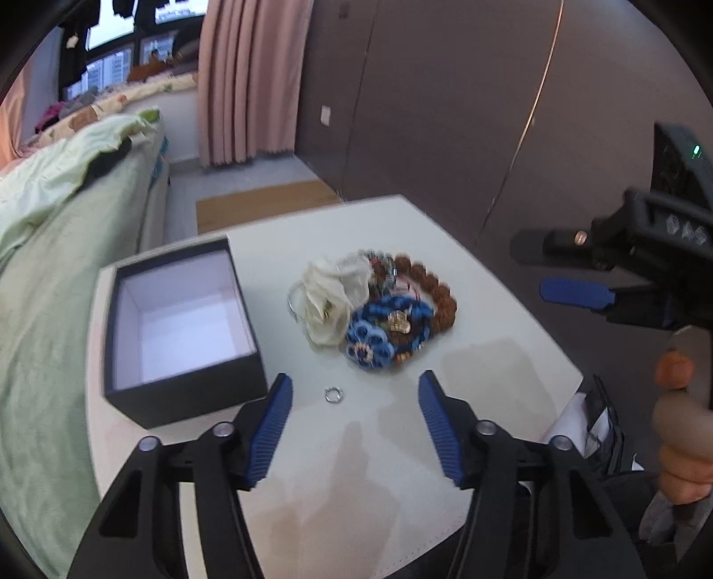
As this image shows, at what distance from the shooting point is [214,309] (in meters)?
0.221

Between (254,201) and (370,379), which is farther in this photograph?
(254,201)

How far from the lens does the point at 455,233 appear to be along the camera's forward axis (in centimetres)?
76.8

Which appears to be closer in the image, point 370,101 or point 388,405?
point 388,405

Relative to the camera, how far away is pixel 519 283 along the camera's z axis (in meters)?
0.619

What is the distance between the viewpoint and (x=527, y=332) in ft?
0.853

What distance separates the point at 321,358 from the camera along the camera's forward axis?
8.37 inches

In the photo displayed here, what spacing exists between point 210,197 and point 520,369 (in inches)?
56.85

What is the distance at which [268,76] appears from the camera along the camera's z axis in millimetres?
1083

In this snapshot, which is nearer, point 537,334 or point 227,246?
point 227,246

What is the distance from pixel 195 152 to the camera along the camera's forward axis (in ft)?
4.211

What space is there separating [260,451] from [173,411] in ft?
0.369

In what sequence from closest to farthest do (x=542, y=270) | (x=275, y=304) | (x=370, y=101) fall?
1. (x=275, y=304)
2. (x=542, y=270)
3. (x=370, y=101)

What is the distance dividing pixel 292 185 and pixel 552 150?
123.9cm

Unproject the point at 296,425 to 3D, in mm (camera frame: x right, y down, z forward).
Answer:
(-41, 83, 173)

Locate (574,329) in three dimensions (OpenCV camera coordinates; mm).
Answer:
(521, 59, 501)

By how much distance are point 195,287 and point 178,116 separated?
1618 millimetres

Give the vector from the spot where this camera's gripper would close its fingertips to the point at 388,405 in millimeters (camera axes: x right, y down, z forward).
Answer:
(24, 40, 64)

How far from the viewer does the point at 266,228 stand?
310 millimetres

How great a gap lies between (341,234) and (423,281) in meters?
0.117

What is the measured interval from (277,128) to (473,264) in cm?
160.1

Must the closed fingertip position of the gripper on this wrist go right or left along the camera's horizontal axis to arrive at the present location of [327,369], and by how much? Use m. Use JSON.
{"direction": "left", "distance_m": 0.022}

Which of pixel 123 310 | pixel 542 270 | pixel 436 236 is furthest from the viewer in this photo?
pixel 542 270

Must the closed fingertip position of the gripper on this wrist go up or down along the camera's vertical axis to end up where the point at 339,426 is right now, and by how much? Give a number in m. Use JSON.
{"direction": "down", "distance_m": 0.050}

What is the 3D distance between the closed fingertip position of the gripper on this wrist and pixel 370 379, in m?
0.080

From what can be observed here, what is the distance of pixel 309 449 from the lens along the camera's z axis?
163mm

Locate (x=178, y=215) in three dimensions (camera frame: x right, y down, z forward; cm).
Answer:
(-84.9, -42.8, 105.2)
